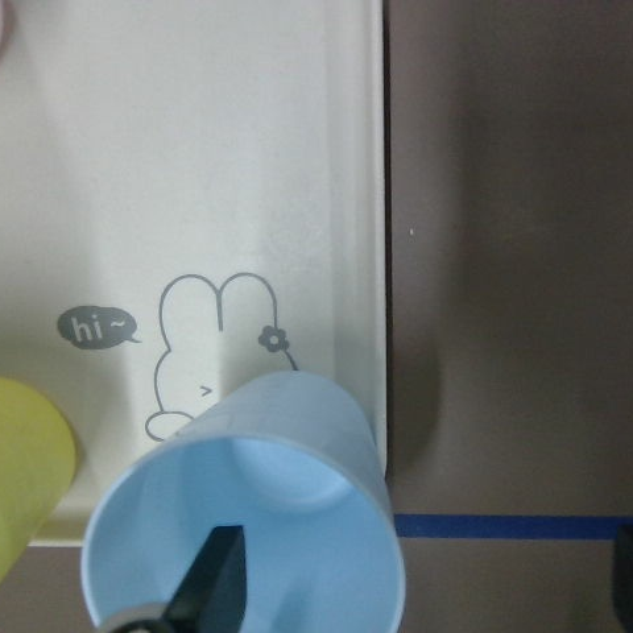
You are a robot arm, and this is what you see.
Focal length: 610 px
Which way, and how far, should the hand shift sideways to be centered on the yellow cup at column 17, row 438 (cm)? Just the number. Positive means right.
-12.9
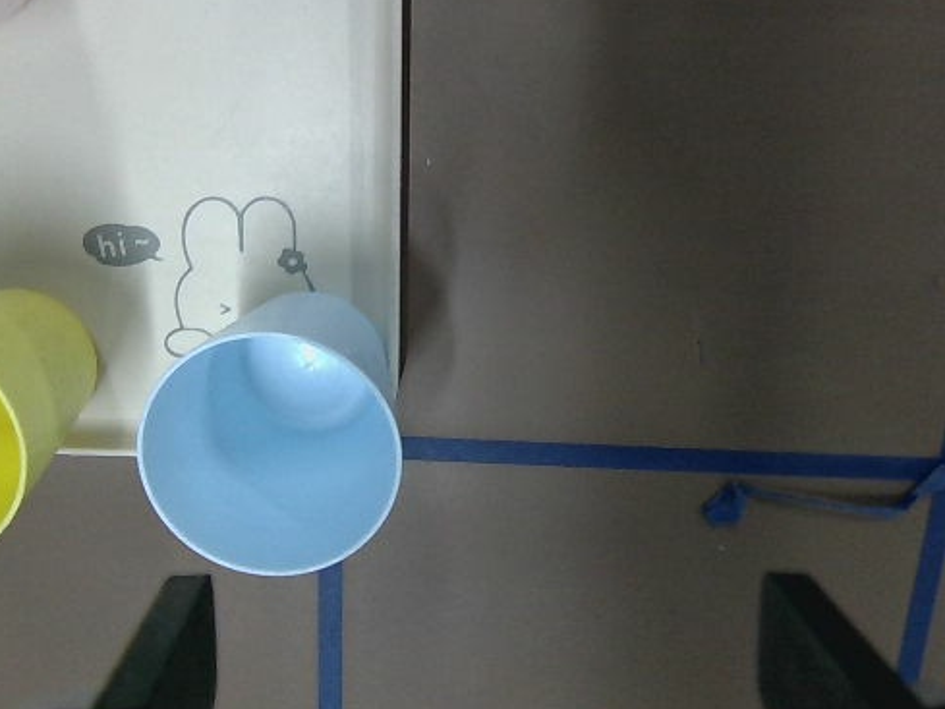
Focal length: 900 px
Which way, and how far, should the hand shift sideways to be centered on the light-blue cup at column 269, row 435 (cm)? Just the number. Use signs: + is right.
-7.0
